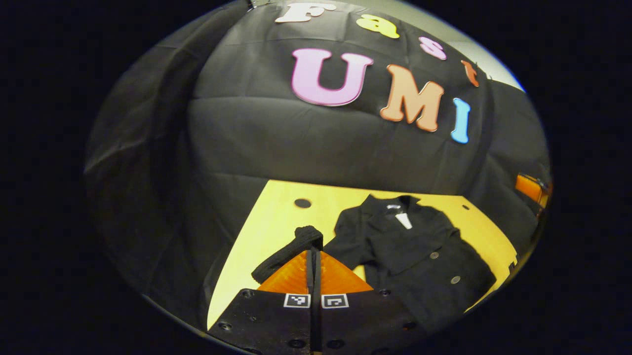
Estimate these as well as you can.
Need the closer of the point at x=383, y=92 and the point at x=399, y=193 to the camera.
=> The point at x=383, y=92.
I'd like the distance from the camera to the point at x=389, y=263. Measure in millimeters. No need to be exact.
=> 243 mm.
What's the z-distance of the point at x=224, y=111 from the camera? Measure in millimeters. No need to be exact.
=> 476 mm.
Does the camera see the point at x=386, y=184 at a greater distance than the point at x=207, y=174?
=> Yes.
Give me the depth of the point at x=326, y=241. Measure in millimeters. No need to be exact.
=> 336 mm.
